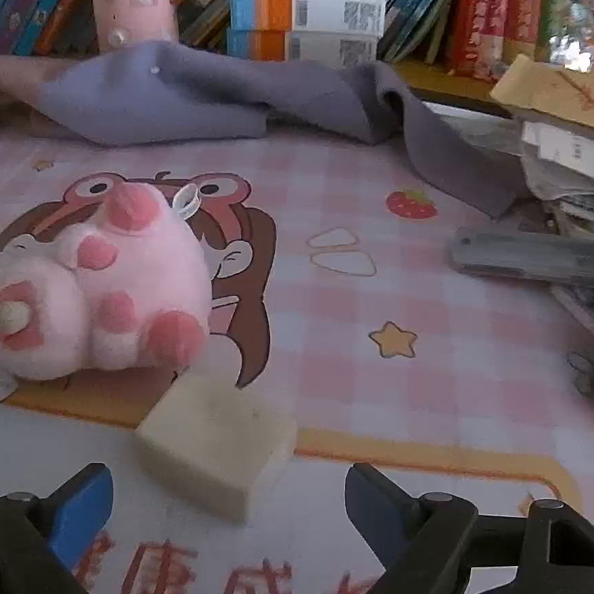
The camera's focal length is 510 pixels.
To get rid of the grey stapler with a single half-width crop, which side should I cut away, left or right?
a) right
b) left
a)
Suppose the grey stapler stays put and the cream block at column 220, row 442 gets nudged away from it. Seen from the camera, does the cream block at column 220, row 442 slide right or left?
a) left
b) right
a)
Which way, right or left, should the robot turn its wrist to bring the grey-purple cloth at column 189, row 94 to the middle of the picture?
a) left
b) right
a)
If this were one lens of a stereo pair, which would show the larger disparity between left and right images: the grey stapler or the cream block at column 220, row 442?
a) the cream block
b) the grey stapler
a)
If a horizontal line sweeps up the photo from its bottom edge, which would it touch first, the grey stapler or the cream block at column 220, row 442?
a) the cream block
b) the grey stapler
a)
Suppose someone stood far beyond both objects, looking straight back toward the camera. Which would be nearer to them, the cream block at column 220, row 442 or the grey stapler?
a) the cream block
b) the grey stapler
b)
